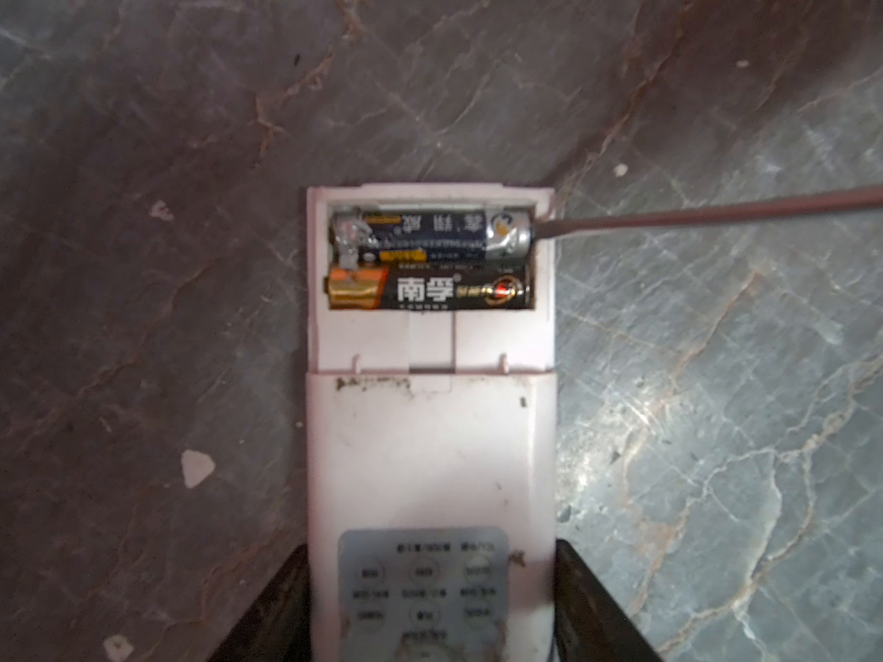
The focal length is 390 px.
> Give an estimate of the overall length of the blue-and-silver battery @ x=376, y=238. Measure in m. Tell me briefly.
Measured along its longest side, the blue-and-silver battery @ x=376, y=238 is about 0.043 m.
> Looking at the blue-and-silver battery @ x=376, y=238, how wide is it (m)? Tell me briefly.
The width of the blue-and-silver battery @ x=376, y=238 is 0.011 m.
> how far apart the blue-and-silver battery @ x=376, y=238 and the white remote control @ x=430, y=389
Measure in m. Tell me briefly.
From the blue-and-silver battery @ x=376, y=238 to the white remote control @ x=430, y=389 it is 0.032 m.
